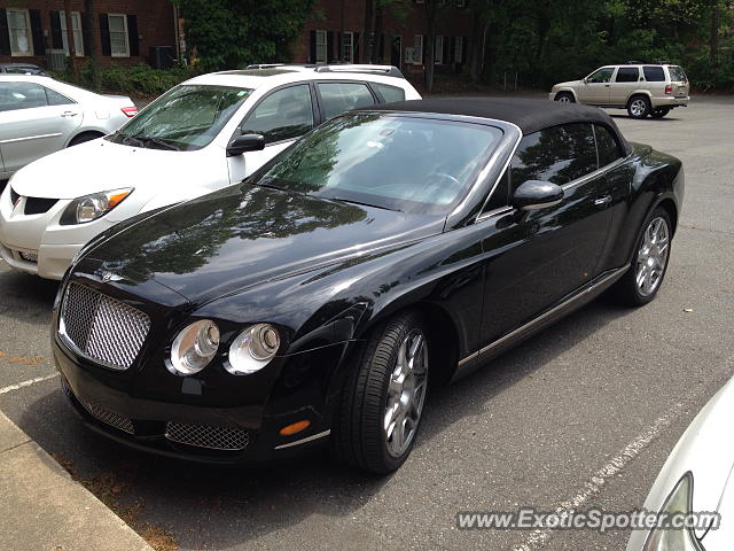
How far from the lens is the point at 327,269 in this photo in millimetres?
3193

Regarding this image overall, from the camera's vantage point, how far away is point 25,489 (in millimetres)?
2996

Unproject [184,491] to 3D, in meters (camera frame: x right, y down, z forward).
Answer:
(-0.80, 0.95, 3.14)

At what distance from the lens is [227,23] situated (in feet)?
85.3

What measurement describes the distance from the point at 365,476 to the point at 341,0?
37511 millimetres

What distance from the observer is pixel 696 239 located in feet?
25.4

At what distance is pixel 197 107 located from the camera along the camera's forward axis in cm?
636

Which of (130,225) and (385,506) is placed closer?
(385,506)

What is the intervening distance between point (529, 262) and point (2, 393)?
303 cm

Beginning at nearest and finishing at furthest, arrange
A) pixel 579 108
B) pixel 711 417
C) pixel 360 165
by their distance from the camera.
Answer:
pixel 711 417
pixel 360 165
pixel 579 108

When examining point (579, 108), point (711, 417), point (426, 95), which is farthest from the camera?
point (426, 95)

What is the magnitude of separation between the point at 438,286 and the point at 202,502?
1.42m

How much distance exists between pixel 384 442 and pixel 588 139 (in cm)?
278

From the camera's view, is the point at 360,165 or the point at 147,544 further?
the point at 360,165

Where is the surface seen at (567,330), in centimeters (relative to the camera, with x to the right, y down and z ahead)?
(143, 39, 511)

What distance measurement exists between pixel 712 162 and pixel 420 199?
1191 cm

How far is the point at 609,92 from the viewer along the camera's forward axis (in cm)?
2700

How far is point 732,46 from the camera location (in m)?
40.6

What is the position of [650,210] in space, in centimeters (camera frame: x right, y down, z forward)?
(208, -47, 526)

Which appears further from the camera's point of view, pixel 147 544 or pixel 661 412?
pixel 661 412

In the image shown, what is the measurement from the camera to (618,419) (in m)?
3.86

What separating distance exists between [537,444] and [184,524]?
5.70 ft

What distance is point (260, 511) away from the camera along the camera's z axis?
3014 mm
